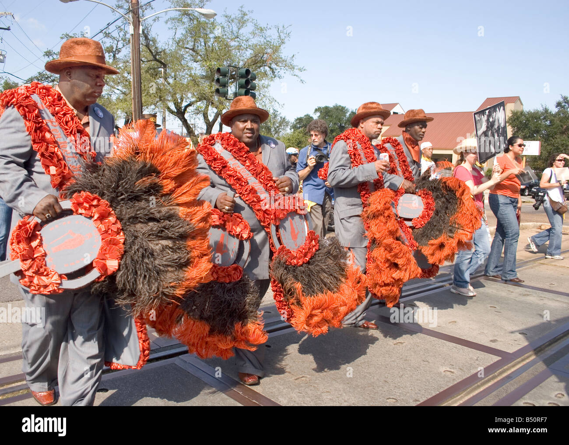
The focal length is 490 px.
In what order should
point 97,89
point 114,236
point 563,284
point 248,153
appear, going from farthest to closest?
point 563,284, point 248,153, point 97,89, point 114,236

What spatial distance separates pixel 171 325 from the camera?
10.7 feet

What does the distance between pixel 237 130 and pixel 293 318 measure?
1.47 m

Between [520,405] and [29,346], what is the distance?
323cm

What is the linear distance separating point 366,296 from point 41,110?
127 inches

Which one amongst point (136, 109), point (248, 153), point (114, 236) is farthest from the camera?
point (136, 109)

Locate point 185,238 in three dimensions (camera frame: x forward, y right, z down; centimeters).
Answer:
(265, -54, 9)

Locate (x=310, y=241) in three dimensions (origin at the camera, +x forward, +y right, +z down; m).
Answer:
(3.68, 0.20, 0.15)

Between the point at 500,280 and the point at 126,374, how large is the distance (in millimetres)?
5701

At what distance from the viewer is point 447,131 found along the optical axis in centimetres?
5194

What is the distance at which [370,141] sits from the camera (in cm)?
488

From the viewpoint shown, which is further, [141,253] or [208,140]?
[208,140]

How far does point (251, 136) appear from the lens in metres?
3.66

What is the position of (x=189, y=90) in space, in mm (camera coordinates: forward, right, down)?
(26391, -5154, -7145)

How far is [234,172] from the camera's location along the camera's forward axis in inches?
138

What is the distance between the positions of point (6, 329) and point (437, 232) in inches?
164

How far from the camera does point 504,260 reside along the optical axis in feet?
23.5

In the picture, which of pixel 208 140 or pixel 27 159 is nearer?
pixel 27 159

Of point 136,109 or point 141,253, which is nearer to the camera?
point 141,253

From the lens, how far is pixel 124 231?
255 cm

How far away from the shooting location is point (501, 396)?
3531 millimetres

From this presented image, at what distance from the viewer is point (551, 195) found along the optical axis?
8547 millimetres

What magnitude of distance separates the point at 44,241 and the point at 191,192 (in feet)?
2.65
